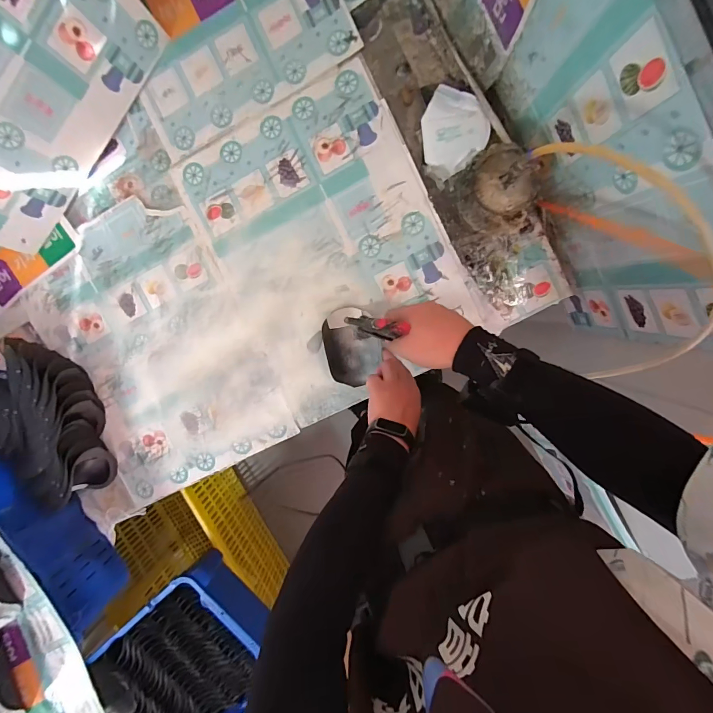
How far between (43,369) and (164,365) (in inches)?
7.75

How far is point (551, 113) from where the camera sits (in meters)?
0.502

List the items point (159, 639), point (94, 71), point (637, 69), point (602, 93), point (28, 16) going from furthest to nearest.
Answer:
point (159, 639), point (94, 71), point (28, 16), point (602, 93), point (637, 69)

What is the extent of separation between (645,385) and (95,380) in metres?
1.019

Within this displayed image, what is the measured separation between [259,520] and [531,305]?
1.355 meters

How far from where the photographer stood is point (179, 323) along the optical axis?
27.75 inches

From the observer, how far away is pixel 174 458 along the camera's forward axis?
747 mm

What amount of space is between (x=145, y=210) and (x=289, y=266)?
0.294 m

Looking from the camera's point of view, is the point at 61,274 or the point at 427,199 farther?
the point at 61,274

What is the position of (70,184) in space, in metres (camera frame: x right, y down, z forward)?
(-0.528, -0.316, 0.678)

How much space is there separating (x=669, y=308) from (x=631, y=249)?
0.088 m

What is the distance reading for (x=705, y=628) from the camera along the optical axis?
20.2cm

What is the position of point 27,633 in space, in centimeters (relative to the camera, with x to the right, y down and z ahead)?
(-57.9, 48.6, 64.7)

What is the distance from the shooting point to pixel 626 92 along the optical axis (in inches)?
14.92

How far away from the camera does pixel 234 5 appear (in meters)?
0.639

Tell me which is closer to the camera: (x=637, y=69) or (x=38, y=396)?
(x=637, y=69)

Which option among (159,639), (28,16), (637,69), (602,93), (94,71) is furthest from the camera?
(159,639)

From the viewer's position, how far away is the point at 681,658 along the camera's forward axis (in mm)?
181

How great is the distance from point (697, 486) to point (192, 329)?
732 millimetres

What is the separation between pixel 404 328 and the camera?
1.441 ft

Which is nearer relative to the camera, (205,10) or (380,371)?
(380,371)

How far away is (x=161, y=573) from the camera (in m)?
1.485

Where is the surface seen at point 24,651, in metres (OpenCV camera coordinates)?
(-0.589, 0.523, 0.652)
